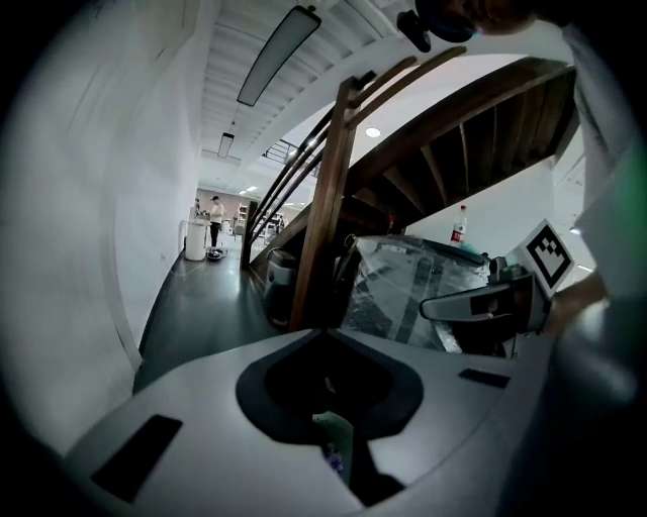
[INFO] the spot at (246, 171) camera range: 3.9 m.
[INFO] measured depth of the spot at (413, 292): 0.6 m.
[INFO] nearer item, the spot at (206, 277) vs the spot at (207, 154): The spot at (206, 277).
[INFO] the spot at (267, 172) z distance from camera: 4.0 m.
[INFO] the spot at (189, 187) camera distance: 2.5 m.
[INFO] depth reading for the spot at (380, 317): 0.6 m.
